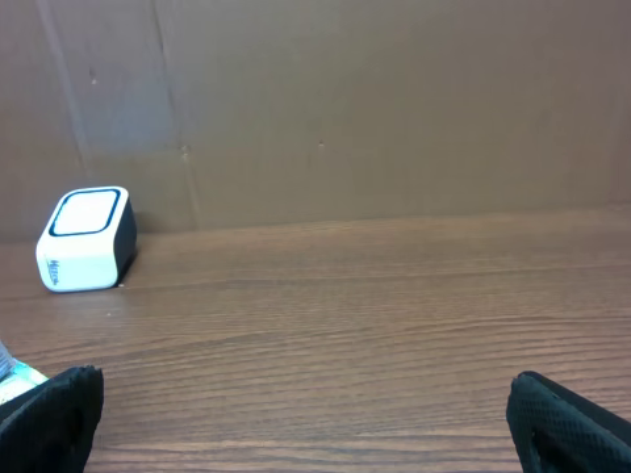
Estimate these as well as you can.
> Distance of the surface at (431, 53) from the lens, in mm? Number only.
544
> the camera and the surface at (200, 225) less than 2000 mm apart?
Yes
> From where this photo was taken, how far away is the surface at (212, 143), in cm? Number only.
58.9
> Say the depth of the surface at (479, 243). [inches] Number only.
21.6
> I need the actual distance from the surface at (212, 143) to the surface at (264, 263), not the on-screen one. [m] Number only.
0.190
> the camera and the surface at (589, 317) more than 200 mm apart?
Yes
